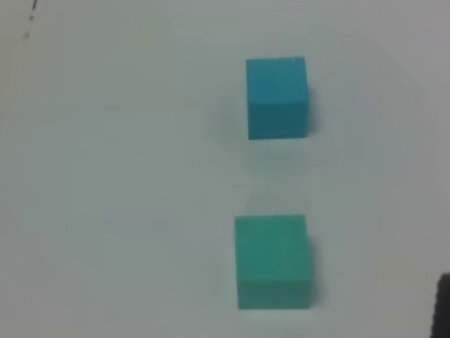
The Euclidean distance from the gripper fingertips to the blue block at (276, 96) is 27.2cm.
